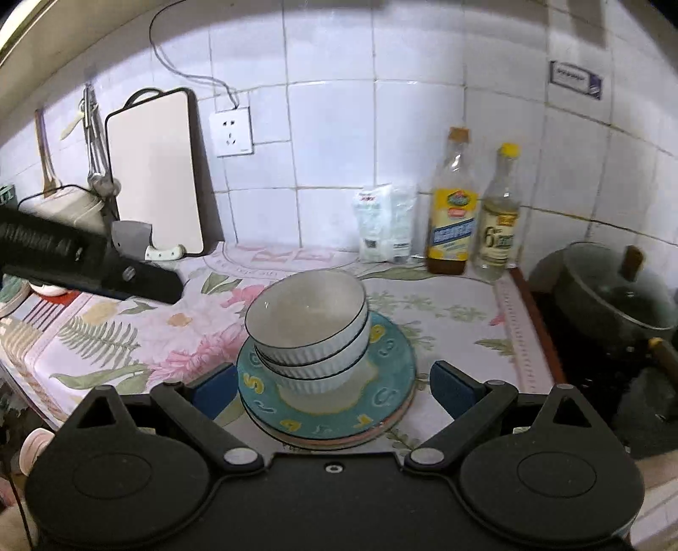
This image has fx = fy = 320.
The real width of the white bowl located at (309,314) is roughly 4 in.
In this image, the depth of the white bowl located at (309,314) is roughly 12 in.
